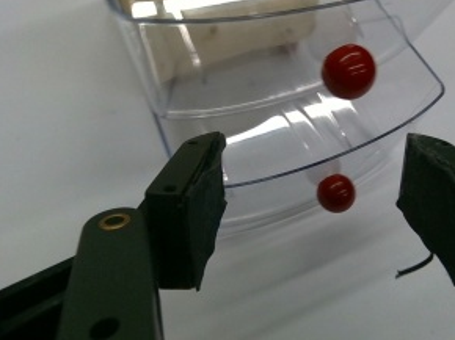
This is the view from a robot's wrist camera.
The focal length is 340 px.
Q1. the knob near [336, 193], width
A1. 1.7cm

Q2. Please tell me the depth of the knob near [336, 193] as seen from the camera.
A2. 14.8cm

